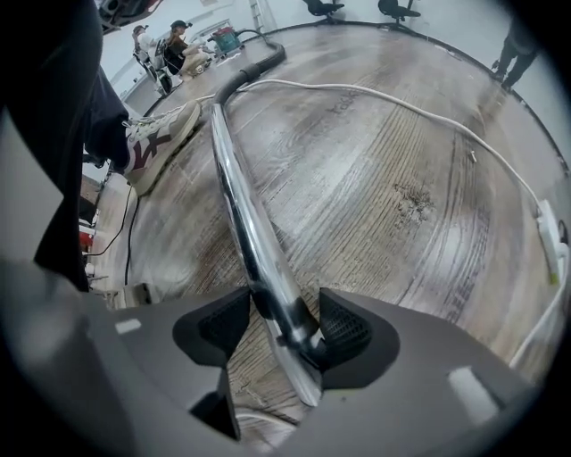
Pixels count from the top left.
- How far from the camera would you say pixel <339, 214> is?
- 12.0 centimeters.
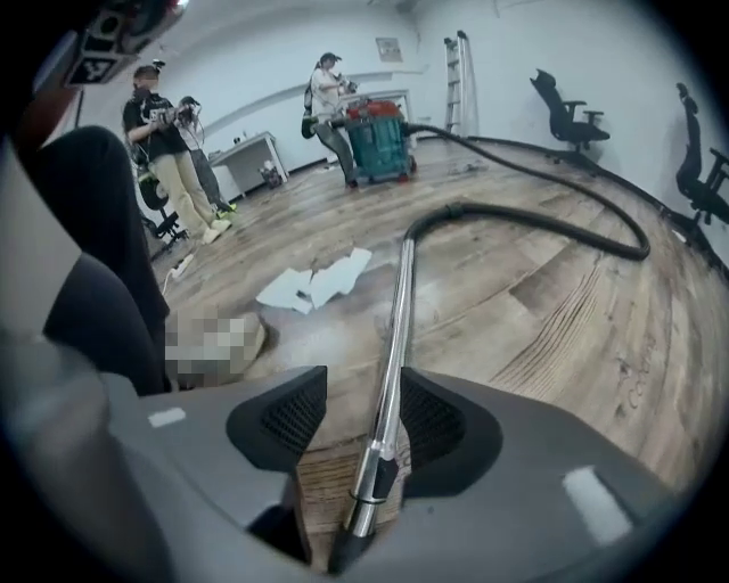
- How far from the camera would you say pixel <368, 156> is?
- 75.9 centimeters.
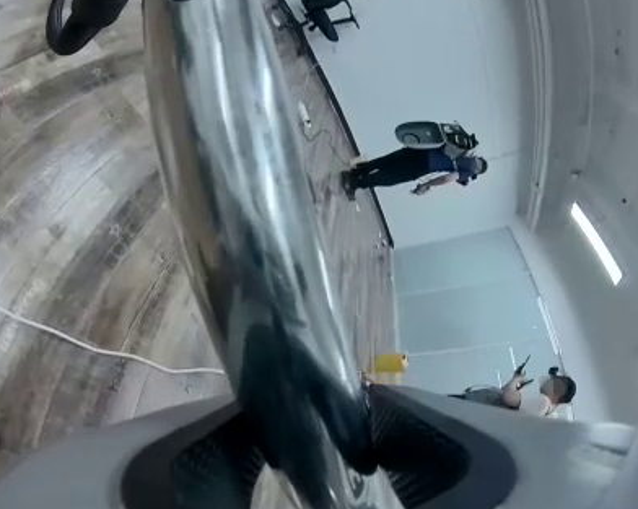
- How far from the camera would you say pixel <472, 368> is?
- 294.8 centimeters.
